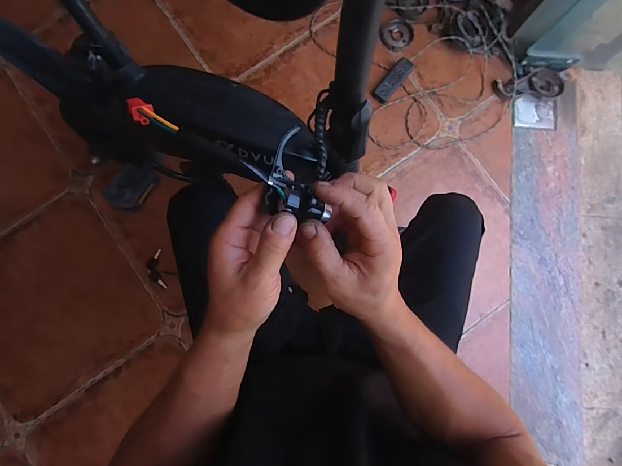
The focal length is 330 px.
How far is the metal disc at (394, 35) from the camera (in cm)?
101.4
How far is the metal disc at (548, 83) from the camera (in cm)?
98.0
